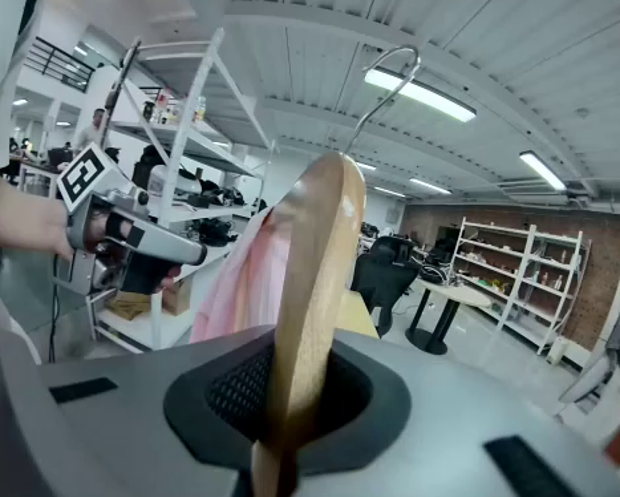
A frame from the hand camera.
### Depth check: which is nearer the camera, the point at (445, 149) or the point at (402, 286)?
The point at (402, 286).

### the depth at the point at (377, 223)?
519 cm.

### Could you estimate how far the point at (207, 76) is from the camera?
83 cm.

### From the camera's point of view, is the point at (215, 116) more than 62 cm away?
Yes.

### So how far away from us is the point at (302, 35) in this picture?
134 cm.

